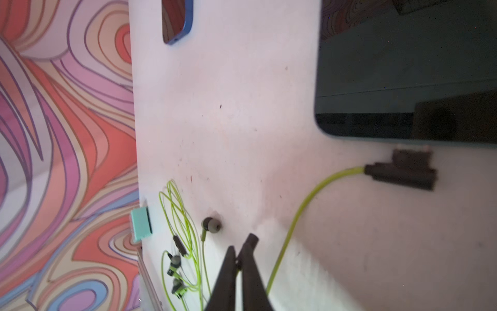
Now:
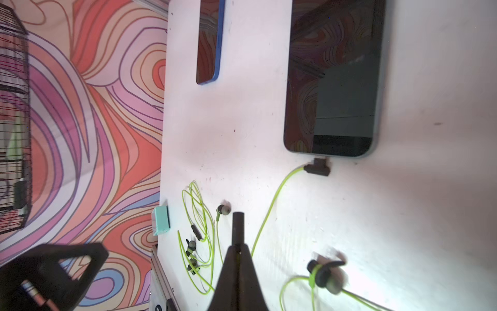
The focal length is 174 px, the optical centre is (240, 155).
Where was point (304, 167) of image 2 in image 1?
[366, 168]
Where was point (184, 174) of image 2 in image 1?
[161, 169]
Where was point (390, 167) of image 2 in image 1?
out of view
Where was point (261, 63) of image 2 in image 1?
out of view
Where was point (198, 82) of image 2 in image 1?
[166, 41]
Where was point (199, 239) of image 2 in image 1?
[184, 254]
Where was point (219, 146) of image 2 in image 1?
[200, 132]
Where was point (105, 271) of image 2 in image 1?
[83, 284]
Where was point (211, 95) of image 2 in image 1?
[185, 56]
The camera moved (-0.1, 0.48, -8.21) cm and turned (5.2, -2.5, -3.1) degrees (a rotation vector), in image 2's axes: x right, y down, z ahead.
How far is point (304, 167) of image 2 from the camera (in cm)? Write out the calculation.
Match in image 1: (366, 168)
Lens distortion: small
Corrected for the turn = (366, 168) rotated by (-5.2, 2.5, 3.1) degrees = (378, 192)
Disparity in x = 378 − 304 = 74 px
Pixels from centre = 378 − 240 = 138 px
Depth = (focal length × move right − pixels from centre × move ahead) / disparity = (174 × (-0.1) − 138 × (-8.21)) / 74 = (-17.4 − (-1132.98)) / 74 = 1115.58 / 74 = 15.1 cm
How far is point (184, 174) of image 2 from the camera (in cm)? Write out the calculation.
Match in image 1: (161, 169)
Lens distortion: small
Corrected for the turn = (161, 169) rotated by (-5.2, 2.5, 3.1) degrees = (168, 181)
Disparity in x = 168 − 184 = -16 px
Pixels from centre = 168 − 240 = -72 px
Depth = (focal length × move right − pixels from centre × move ahead) / disparity = (174 × (-0.1) − (-72) × (-8.21)) / (-16) = (-17.4 − 591.12) / (-16) = -608.52 / (-16) = 38.0 cm
